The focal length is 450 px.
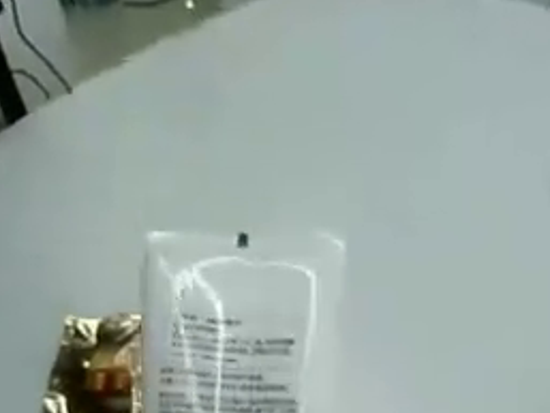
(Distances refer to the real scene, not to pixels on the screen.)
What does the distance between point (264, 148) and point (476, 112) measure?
18.5cm

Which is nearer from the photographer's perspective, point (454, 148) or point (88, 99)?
point (454, 148)

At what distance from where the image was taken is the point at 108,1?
3.55 m

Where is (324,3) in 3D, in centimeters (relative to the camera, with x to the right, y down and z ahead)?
(7.3, -29.2, 60.1)

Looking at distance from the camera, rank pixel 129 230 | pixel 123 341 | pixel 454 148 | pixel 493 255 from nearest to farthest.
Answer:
pixel 123 341
pixel 493 255
pixel 129 230
pixel 454 148

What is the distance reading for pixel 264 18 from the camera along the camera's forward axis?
55.4cm

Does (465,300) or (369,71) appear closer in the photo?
(465,300)

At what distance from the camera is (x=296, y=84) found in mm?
398

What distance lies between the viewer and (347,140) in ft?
1.07

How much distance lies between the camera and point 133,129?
0.36 m

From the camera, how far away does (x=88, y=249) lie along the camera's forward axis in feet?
0.84

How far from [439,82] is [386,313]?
0.886ft

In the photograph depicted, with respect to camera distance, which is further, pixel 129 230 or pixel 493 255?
pixel 129 230

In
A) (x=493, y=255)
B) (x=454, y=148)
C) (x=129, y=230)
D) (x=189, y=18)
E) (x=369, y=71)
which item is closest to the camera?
(x=493, y=255)

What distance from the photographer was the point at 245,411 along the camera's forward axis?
9.7 cm

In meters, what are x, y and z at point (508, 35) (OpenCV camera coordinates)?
(0.308, -0.234, 0.514)

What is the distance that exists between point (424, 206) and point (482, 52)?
30.1cm

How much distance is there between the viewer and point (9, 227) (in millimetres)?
278

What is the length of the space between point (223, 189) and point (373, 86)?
183 millimetres

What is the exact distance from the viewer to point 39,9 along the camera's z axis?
1.56m

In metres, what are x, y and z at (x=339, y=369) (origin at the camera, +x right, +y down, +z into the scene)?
(0.029, 0.071, 0.190)

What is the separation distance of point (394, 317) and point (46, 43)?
191.8 centimetres

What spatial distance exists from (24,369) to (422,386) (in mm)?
193
